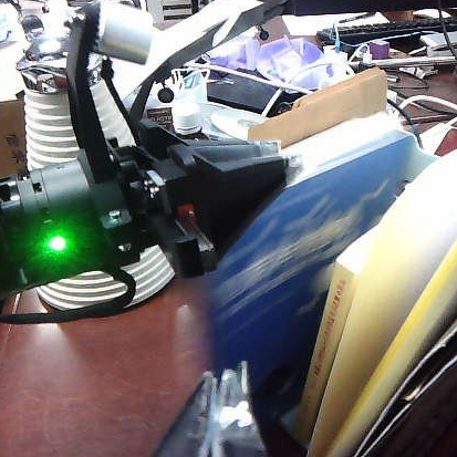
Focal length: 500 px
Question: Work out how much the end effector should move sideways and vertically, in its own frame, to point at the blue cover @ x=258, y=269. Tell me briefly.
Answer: Go 0.3 cm to the right and 14.1 cm down.

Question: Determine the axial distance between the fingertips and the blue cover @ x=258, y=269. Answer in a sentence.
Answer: Along the tool axis, the blue cover @ x=258, y=269 sits beyond the tool tip by 19.8 cm.

